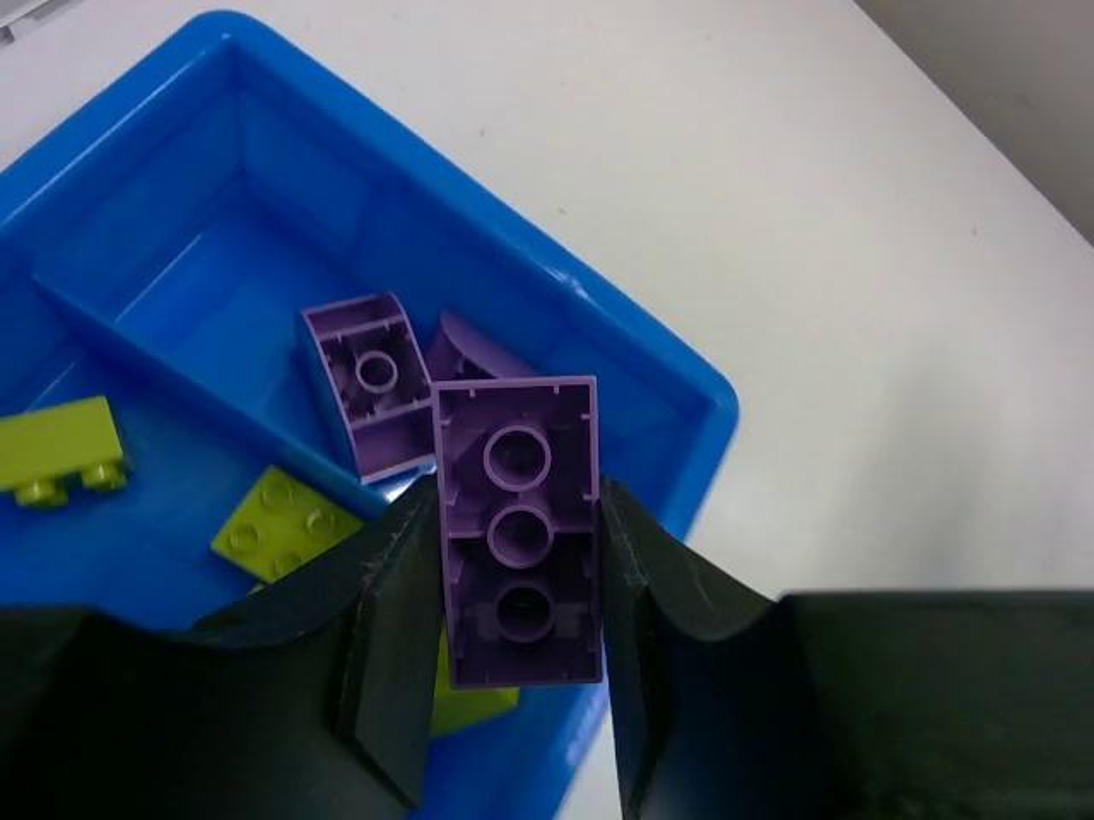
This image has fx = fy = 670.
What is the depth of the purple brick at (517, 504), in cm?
13.7
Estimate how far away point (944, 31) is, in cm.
46.6
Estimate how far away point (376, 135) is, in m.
0.195
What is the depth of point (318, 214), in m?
0.237
